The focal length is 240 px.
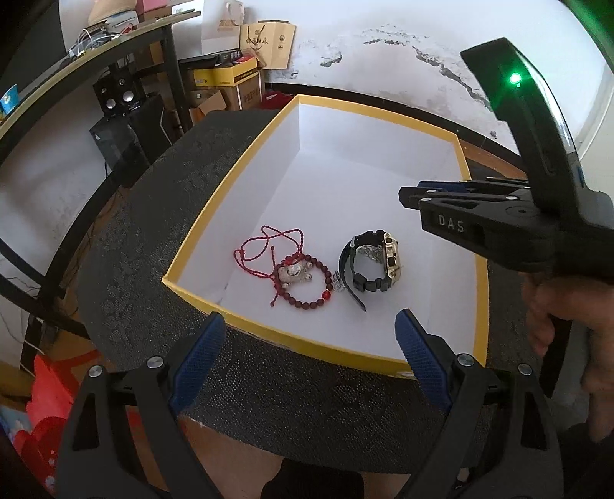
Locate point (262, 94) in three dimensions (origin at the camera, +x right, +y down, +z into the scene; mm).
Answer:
(-287, -975, 1238)

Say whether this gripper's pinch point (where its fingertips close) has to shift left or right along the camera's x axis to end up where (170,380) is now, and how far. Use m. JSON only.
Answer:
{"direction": "left", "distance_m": 0.046}

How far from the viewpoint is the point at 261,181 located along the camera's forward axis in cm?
26.9

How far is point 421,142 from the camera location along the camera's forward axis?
0.286 meters

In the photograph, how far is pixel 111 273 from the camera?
0.829ft

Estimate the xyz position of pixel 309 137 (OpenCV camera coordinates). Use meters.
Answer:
(0.003, -0.177, 0.347)

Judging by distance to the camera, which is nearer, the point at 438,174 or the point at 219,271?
the point at 219,271

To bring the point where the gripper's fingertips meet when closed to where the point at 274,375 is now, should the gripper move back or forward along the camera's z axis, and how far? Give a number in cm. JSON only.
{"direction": "forward", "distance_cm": 7.5}

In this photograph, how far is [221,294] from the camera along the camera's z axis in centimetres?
23.9

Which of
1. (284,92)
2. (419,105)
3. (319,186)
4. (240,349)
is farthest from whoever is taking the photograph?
(284,92)

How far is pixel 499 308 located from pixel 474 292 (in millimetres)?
162

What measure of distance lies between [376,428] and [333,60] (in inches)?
65.93

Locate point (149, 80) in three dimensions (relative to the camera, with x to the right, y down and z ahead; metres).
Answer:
(-0.826, -0.880, 0.775)

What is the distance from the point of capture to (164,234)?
0.946ft

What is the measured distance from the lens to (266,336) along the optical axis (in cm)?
15.0

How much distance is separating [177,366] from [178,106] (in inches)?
38.17

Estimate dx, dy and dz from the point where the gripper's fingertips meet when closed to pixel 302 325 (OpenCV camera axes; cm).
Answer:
(-0.5, 4.3, 10.1)

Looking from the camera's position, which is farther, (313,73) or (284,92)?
(284,92)

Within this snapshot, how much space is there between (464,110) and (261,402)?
1.762m

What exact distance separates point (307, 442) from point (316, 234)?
236 millimetres

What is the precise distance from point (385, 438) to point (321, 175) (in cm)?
35.0

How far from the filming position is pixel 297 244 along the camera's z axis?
280mm

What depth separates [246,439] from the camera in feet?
0.552

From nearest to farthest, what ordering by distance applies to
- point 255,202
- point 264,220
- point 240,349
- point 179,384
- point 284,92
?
point 179,384 → point 240,349 → point 255,202 → point 264,220 → point 284,92

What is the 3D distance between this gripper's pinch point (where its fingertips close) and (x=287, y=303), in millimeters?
117

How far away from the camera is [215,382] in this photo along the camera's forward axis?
0.198 meters

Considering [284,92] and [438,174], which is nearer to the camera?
[438,174]
